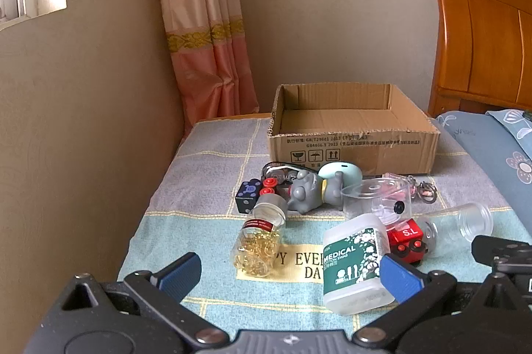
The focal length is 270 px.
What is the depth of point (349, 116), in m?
0.54
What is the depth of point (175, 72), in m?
0.72
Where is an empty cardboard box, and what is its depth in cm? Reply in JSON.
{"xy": [352, 149], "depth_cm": 36.5}
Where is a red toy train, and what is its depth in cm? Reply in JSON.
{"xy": [408, 241], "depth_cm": 26.8}
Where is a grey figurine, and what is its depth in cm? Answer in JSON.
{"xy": [312, 190], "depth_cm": 33.0}
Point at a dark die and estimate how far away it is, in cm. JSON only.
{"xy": [248, 196], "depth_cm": 33.8}
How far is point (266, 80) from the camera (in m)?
1.04
